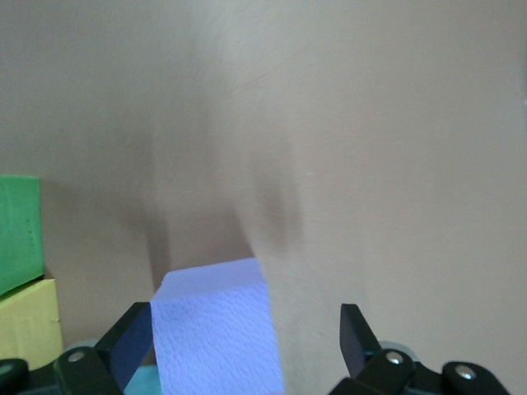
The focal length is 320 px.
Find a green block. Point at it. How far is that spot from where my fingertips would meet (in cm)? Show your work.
Where the fingertips would meet: pixel (246, 321), depth: about 16.4 cm
Green block: pixel (17, 235), depth: about 17.8 cm
Forward = object depth - fingertip depth = 17.8 - 16.4 = 1.4 cm
Right of the fingertips: about -13.0 cm
Down from the fingertips: about -4.3 cm
Distance = sqrt(forward^2 + right^2 + down^2) = sqrt(1.4^2 + (-13.0)^2 + (-4.3)^2) = 13.8 cm
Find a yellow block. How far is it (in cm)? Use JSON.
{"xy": [29, 324], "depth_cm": 17.6}
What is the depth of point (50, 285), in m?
0.199
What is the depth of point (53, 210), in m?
0.201
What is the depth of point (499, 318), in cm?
25.1
